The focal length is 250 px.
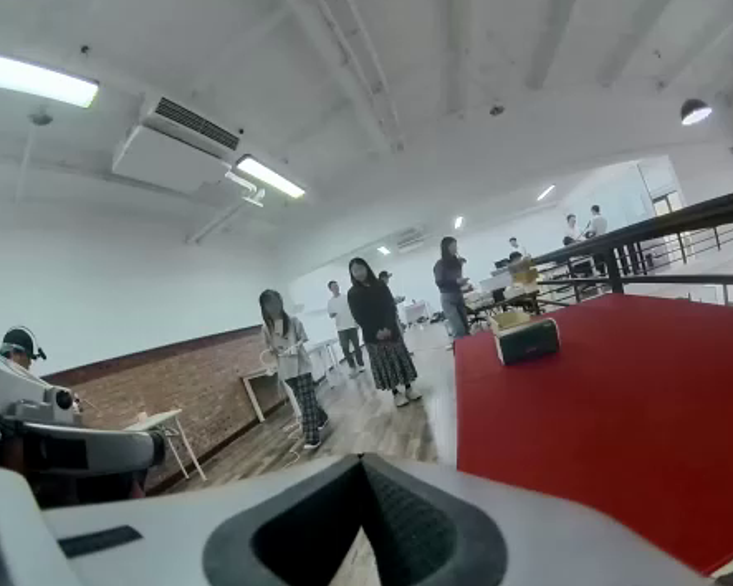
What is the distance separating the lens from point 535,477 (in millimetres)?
224

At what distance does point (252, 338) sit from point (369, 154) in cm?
357.5

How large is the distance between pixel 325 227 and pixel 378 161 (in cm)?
151.6

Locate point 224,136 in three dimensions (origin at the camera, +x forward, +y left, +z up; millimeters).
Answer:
(1858, 1211, 1405)

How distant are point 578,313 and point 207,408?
3593 millimetres

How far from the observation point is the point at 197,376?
2.624 metres

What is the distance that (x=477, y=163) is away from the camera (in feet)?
12.721

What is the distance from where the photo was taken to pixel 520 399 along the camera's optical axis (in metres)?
0.425

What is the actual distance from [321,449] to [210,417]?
5.562ft

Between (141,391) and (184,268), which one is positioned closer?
(141,391)

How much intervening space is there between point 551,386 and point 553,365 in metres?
0.117

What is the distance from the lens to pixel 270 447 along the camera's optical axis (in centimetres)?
217.0

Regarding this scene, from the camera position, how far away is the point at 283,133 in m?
2.835

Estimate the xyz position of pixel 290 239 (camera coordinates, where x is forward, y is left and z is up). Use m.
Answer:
(4.856, 1.506, 1.097)

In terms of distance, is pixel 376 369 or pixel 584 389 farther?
pixel 376 369

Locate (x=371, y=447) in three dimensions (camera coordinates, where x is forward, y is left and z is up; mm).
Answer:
(1718, -45, -1214)

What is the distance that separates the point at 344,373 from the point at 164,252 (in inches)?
145.61

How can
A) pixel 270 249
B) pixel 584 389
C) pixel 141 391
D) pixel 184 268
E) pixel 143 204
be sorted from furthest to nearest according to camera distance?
pixel 270 249, pixel 184 268, pixel 143 204, pixel 141 391, pixel 584 389

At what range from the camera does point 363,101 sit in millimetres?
2657

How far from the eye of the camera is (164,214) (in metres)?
2.796

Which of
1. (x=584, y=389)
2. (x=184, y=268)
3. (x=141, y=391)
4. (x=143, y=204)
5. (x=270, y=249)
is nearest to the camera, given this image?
(x=584, y=389)

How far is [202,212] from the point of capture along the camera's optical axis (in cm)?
322.5

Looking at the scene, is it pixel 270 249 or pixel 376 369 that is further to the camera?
pixel 270 249
